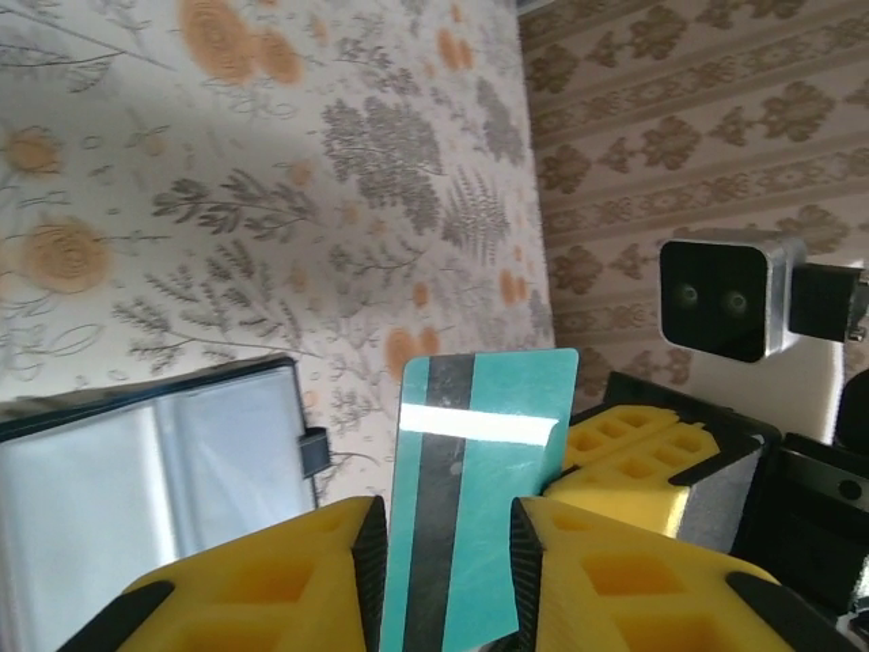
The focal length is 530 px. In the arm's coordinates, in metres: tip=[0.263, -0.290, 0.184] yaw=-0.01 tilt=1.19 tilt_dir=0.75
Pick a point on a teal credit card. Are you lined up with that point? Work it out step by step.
Teal credit card: pixel (469, 476)
Going straight down, the gripper lands at: (22, 496)
Gap right in the image ≈ 0.035 m
Gap up in the image ≈ 0.006 m
Image right, in the arm's axes = (cos(yaw), sin(yaw)) = (cos(-0.01), sin(-0.01)) = (1.000, -0.010)
Image up, in the arm's axes = (-sin(yaw), cos(yaw)) = (0.010, 1.000)
Move = gap right * image right + gap up * image up = 0.035 * (1.000, -0.010) + 0.006 * (0.010, 1.000) = (0.035, 0.006) m
Goal = tip + move = (0.263, -0.290) + (0.035, 0.006) = (0.298, -0.284) m
Length of the move = sqrt(0.035^2 + 0.006^2) = 0.036 m
Lined up (within 0.02 m)? 0.036 >= 0.02, so no
